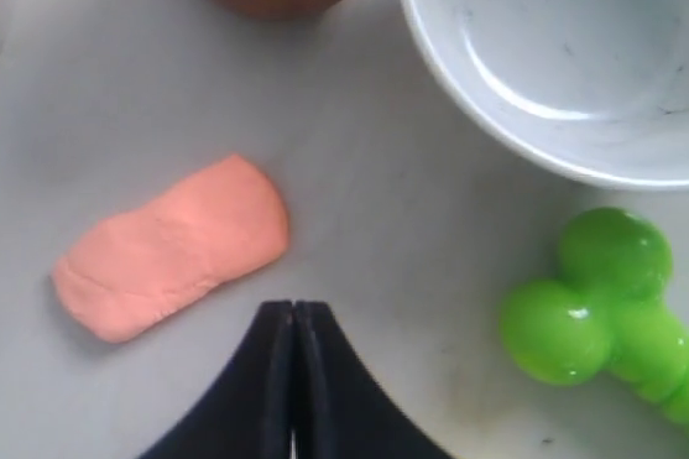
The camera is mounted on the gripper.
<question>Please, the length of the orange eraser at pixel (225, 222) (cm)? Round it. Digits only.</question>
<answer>8</answer>
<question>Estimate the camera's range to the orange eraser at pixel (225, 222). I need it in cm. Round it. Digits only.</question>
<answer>20</answer>
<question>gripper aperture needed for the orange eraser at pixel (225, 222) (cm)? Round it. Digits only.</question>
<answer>3</answer>
